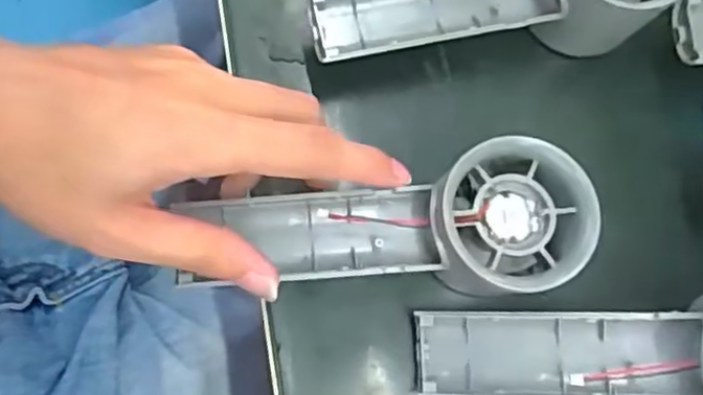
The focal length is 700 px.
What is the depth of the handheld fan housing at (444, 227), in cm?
28.6
